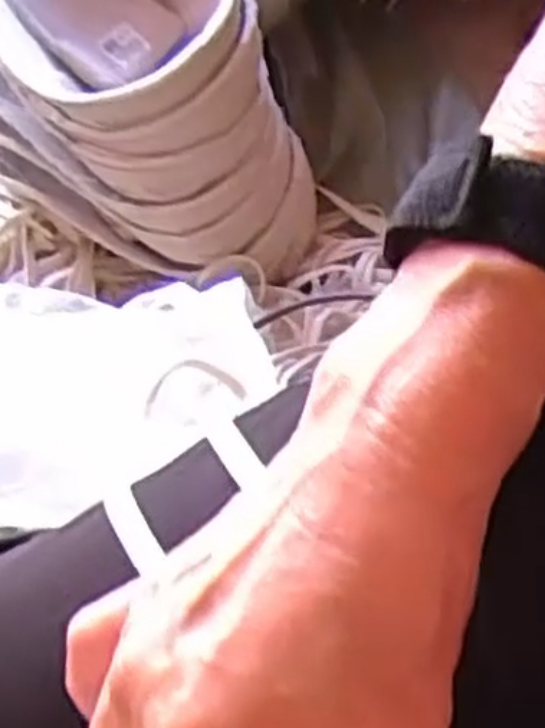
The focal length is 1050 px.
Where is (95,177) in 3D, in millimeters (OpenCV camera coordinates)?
(-112, -118, 666)

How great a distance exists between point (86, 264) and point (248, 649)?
559 mm

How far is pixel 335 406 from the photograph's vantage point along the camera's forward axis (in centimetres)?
23.1

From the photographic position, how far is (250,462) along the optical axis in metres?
0.308

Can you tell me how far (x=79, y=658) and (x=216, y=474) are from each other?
2.69 inches

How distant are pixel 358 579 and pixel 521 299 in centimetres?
6.7

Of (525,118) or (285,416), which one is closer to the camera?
(525,118)

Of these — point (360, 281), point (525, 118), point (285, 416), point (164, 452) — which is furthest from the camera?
point (360, 281)

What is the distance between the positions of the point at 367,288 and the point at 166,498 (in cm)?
43.1

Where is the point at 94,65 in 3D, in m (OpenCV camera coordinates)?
(-0.113, -0.190, 0.672)

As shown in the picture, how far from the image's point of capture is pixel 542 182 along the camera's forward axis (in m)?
0.221

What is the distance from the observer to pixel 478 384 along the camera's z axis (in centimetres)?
21.6

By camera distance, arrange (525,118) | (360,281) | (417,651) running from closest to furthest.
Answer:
(417,651), (525,118), (360,281)

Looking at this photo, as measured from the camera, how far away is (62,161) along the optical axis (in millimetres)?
674

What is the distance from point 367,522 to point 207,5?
20.76 inches

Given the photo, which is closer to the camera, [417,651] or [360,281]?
[417,651]

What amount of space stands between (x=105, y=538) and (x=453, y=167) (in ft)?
0.502

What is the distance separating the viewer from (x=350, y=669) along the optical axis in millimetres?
207

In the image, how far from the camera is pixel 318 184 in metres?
0.794

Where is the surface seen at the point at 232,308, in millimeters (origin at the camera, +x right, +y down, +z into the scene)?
(-22, -30, 571)

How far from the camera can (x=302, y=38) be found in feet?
2.683

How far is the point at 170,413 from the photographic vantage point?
0.494 meters

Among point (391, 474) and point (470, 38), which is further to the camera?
point (470, 38)
